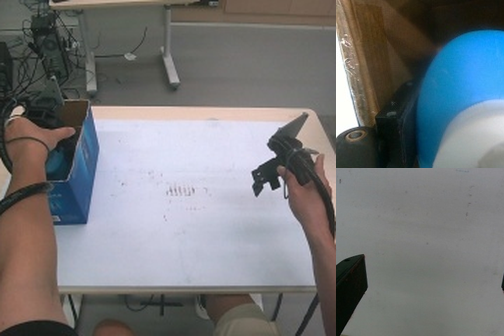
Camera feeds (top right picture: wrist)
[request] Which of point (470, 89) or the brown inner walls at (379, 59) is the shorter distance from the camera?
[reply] Point (470, 89)
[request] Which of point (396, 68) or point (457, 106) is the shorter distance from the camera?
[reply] Point (457, 106)
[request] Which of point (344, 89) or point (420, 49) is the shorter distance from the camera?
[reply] Point (420, 49)
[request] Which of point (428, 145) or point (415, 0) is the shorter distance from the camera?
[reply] Point (428, 145)
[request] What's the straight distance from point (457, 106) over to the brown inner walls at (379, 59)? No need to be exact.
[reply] 0.04 meters
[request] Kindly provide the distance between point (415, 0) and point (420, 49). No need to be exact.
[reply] 0.03 meters
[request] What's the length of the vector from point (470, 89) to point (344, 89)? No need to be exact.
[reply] 0.24 meters
